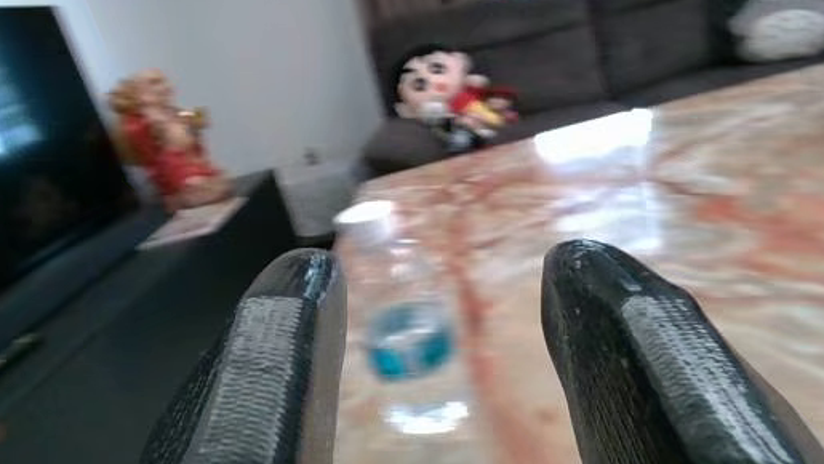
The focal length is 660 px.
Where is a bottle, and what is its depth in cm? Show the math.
Position in the image: (410, 344)
Opposite edges: (375, 201), (434, 434)
Size in the image = √((434 - 375)² + (434 - 201)²) = 240 px
Physical size ≈ 13.9 cm
Distance from the camera = focal length × physical size / size in the image = 660 × 13.9 / 240 = 38.2 cm
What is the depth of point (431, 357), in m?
0.36
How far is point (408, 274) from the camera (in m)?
0.36
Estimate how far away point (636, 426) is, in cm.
6.6
